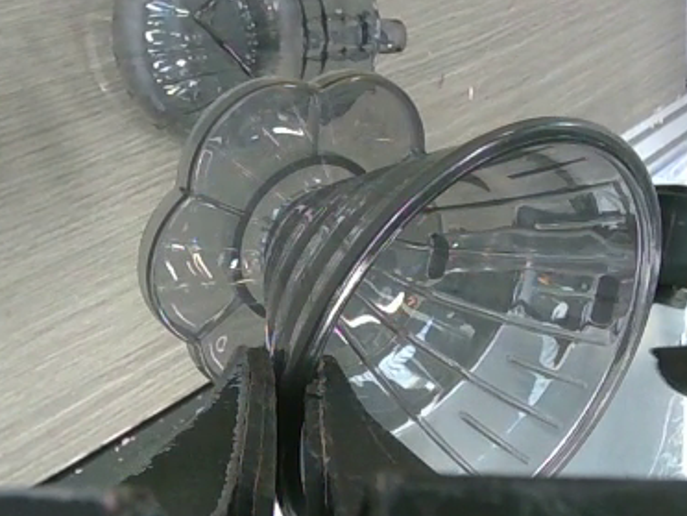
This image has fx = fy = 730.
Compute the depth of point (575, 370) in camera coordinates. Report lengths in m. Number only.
0.195
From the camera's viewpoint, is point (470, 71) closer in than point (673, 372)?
nope
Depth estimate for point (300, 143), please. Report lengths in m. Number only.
0.205
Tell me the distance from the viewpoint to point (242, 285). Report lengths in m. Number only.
0.204
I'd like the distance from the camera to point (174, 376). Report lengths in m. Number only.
0.400
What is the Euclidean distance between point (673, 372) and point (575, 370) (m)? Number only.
0.047
